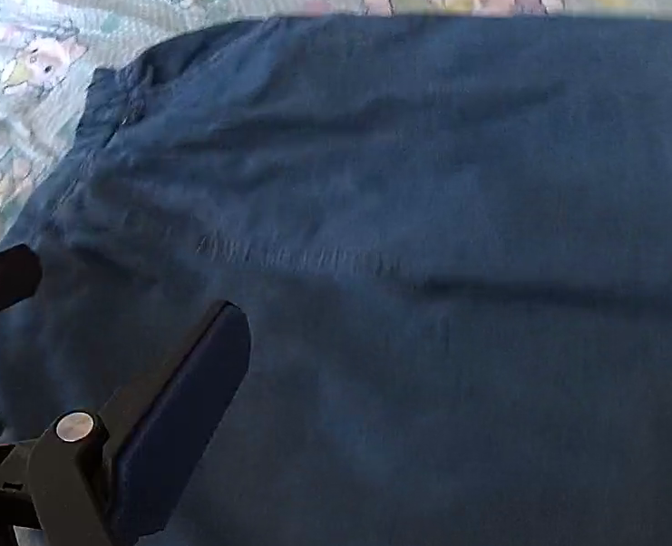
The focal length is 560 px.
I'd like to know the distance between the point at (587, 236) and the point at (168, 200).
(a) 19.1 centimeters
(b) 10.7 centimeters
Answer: (a) 19.1 centimeters
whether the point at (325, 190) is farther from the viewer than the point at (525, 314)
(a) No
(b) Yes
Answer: (b) Yes
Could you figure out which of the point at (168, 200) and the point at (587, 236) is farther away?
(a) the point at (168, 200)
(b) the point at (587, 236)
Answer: (a) the point at (168, 200)
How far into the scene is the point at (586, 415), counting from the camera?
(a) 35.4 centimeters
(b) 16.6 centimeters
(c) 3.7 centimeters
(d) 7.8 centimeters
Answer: (b) 16.6 centimeters
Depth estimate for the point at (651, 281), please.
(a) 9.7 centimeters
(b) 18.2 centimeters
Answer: (b) 18.2 centimeters
